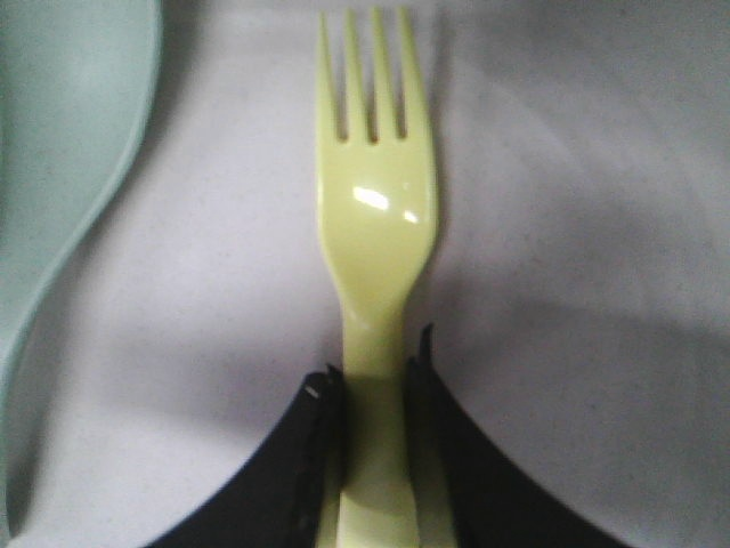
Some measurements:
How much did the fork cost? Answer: I can't tell the fork's price from a photo.
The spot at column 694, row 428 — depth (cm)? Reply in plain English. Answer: I'd say 11.7cm.
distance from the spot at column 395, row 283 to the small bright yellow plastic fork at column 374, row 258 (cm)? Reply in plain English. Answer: Looks like 0.7cm.
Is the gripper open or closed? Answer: Nearly closed, around the handle
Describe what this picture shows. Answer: A pale yellow fork lies on a light greyish surface between the dark tips of a gripper, with part of a smooth pale green object at the left edge.
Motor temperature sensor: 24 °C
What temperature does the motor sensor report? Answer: The motor sensor reports 24 °C.
